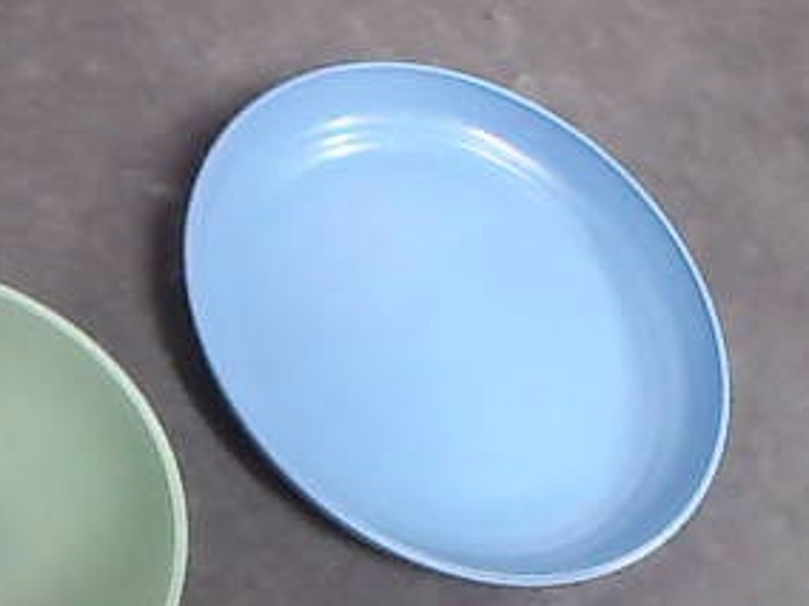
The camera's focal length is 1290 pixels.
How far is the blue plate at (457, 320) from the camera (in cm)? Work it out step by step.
Actual span ~ 19.7 cm
Edge pixels: (244, 112), (667, 534)
Apparent span = sqrt((667 - 244)**2 + (534 - 112)**2) = 598 px
Distance from the camera = focal length * actual span / apparent span = 1290 * 19.7 / 598 = 42.5 cm
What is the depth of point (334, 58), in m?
0.491
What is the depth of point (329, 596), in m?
0.382
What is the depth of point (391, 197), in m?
0.461
